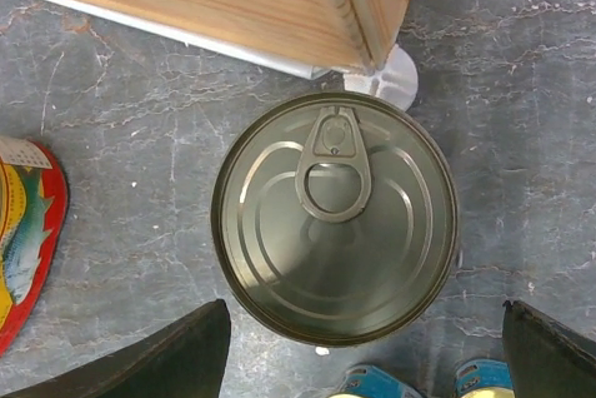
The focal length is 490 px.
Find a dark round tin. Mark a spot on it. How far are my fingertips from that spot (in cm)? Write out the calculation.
Where the fingertips would meet: pixel (363, 318), depth: about 14.9 cm
Dark round tin: pixel (335, 210), depth: about 14.3 cm
Ahead = object depth - fingertip depth = 14.3 - 14.9 = -0.6 cm
Right of the fingertips: about -0.8 cm
Down from the fingertips: about -3.2 cm
Total distance = sqrt(ahead^2 + right^2 + down^2) = sqrt((-0.6)^2 + (-0.8)^2 + (-3.2)^2) = 3.4 cm
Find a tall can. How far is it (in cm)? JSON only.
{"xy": [18, 187], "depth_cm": 23.7}
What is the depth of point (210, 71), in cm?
25.1
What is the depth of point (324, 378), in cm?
25.9
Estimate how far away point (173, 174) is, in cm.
26.0
